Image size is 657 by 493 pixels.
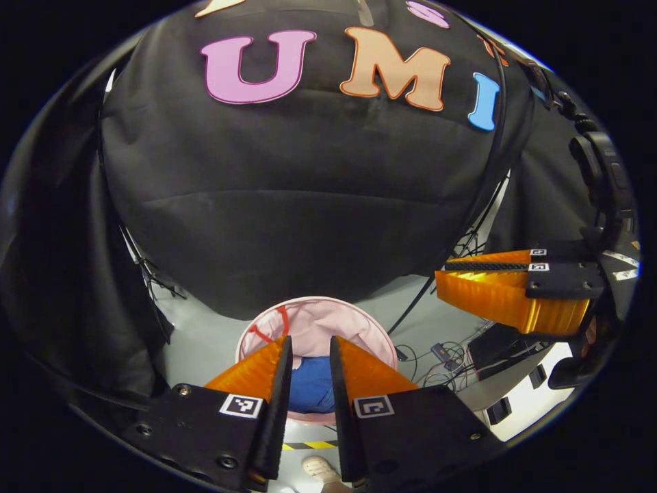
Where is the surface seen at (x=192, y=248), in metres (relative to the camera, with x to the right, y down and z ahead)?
(-0.439, 0.007, 0.612)

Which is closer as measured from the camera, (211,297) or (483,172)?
(483,172)

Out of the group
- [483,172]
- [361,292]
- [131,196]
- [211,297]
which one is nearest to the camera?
[131,196]

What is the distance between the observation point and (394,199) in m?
0.653

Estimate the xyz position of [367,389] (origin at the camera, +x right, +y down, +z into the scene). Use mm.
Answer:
(18, 69, 74)

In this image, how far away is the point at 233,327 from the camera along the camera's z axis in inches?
35.77

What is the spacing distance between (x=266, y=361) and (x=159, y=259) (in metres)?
0.775

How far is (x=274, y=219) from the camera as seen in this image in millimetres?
606

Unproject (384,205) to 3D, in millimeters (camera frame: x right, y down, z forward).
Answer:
(177, -144, 658)

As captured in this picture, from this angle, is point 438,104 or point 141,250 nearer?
point 438,104

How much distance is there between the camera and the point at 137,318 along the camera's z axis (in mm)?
539

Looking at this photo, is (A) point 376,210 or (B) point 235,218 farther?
(A) point 376,210

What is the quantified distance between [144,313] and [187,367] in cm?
36.6

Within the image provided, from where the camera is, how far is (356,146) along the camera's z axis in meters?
0.523

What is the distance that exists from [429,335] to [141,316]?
4.312 ft

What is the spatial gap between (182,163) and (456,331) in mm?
1425

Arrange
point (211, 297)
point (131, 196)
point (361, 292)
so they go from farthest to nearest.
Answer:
point (361, 292)
point (211, 297)
point (131, 196)

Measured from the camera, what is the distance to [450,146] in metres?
0.559

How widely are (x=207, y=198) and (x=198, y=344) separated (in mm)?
789

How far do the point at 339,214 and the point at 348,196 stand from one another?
2.66 inches

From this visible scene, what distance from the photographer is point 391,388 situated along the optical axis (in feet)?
0.238

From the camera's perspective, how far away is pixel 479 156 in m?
0.539

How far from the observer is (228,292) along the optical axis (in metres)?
0.784
